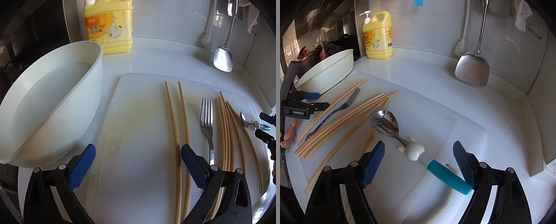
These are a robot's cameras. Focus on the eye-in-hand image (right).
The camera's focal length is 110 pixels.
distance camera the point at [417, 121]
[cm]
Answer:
16.4 cm
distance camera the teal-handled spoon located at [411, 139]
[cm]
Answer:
13.9 cm
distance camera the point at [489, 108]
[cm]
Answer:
20.4 cm
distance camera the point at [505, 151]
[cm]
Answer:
13.7 cm
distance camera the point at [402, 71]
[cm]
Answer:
29.5 cm
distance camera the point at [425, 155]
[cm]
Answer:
11.2 cm
